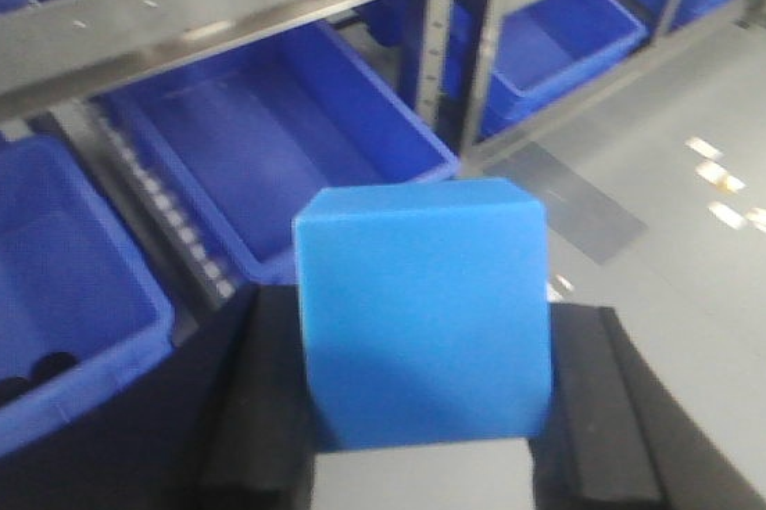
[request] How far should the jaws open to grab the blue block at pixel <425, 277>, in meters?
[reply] 0.035 m
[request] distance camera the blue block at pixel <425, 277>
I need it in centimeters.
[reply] 9.8 cm
